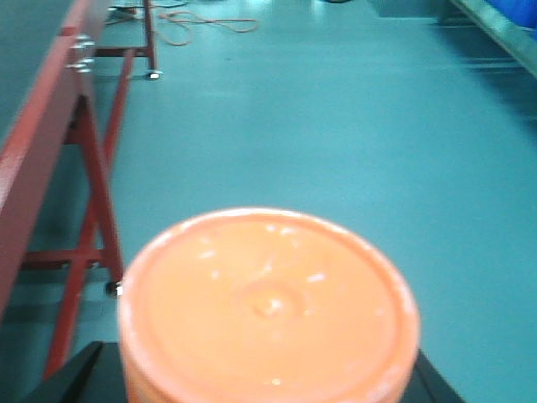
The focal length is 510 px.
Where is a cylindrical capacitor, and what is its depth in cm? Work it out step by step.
Location: (266, 311)
Endpoints: (121, 353), (417, 353)
Size in pixels = 417 - 121 = 296 px
Physical size ~ 5.0 cm
Depth = focal length * physical size / size in pixels = 510 * 5.0 / 296 = 8.6 cm
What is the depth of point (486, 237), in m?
1.724
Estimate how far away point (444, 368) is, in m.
1.371
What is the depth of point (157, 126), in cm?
216.3
